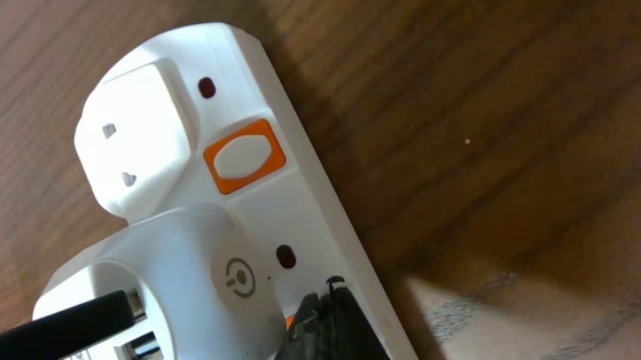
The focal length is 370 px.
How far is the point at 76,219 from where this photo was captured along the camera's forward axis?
178 millimetres

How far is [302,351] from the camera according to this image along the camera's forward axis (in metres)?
0.07

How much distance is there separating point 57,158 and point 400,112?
0.553 ft

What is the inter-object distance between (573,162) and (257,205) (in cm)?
8.4

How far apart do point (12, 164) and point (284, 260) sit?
0.19 metres

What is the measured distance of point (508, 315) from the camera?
4.07 inches

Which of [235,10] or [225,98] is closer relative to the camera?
[225,98]

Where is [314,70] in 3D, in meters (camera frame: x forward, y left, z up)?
(0.122, 0.002, 0.036)

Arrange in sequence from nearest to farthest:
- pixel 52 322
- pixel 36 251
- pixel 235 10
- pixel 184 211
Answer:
pixel 52 322, pixel 184 211, pixel 235 10, pixel 36 251

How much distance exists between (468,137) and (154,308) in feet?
0.30

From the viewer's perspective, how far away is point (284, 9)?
0.12 m

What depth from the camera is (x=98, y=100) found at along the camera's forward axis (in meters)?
0.12

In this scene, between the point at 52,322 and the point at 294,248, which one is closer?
the point at 52,322

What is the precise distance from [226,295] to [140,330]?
0.071 ft

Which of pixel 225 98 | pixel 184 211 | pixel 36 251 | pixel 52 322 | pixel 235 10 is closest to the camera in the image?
pixel 52 322

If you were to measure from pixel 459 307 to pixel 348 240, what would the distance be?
38 millimetres

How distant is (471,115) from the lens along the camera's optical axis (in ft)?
0.34

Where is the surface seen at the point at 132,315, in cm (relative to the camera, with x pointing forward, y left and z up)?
(7.6, 3.9, -2.8)

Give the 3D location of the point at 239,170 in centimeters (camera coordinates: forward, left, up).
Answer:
(10.8, 2.4, 0.3)

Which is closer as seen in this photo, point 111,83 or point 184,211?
point 184,211

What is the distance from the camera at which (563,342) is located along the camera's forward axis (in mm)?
98

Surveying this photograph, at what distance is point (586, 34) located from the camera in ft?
0.30

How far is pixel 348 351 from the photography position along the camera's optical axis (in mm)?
68
